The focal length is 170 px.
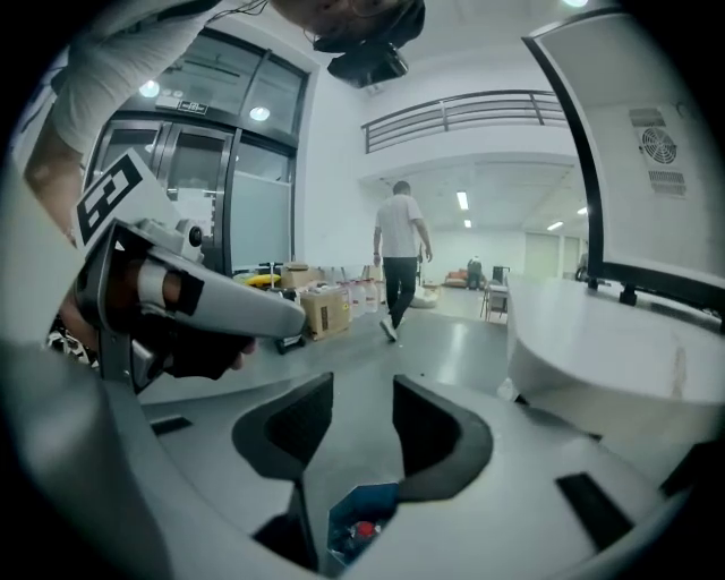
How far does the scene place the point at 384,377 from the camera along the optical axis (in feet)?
3.661

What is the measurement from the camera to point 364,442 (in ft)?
2.035

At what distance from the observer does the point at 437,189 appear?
360.0 cm

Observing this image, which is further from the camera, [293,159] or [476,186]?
[476,186]

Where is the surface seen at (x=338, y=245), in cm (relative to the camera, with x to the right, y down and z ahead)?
(-47.3, -74.6, 275.8)

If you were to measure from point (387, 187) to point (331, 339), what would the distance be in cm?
362.6

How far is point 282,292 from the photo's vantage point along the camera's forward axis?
1339 millimetres

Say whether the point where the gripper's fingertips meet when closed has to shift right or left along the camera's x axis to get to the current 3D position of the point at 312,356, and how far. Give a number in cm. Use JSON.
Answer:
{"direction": "left", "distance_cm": 46.3}

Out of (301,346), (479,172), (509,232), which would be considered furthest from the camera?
(509,232)

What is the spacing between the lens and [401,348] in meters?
1.556

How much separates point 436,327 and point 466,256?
5.817 metres

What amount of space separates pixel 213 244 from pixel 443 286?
7628mm

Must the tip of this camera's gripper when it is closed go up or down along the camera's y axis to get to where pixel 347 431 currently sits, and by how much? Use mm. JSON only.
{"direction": "down", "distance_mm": 635}

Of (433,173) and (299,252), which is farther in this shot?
(433,173)

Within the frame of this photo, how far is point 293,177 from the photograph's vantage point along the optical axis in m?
2.167

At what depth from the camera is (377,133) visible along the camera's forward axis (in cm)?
263.2

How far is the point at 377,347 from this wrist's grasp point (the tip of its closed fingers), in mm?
1556

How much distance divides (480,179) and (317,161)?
307.3cm

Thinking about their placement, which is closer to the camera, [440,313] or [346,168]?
[346,168]

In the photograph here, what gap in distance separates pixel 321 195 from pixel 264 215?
0.875m

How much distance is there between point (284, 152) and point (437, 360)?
3327 mm

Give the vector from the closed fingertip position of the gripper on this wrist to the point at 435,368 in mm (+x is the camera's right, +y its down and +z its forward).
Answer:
(546, 563, 1094)

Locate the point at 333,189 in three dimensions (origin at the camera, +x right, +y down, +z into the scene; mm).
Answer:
(-531, -1621, 2485)

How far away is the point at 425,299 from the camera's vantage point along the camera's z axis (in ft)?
12.817

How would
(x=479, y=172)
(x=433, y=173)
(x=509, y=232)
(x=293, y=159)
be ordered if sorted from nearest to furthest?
1. (x=293, y=159)
2. (x=479, y=172)
3. (x=433, y=173)
4. (x=509, y=232)

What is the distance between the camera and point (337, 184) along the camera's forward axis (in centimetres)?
252.4

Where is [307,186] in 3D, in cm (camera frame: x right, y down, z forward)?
(-82.5, -145.2, 209.1)
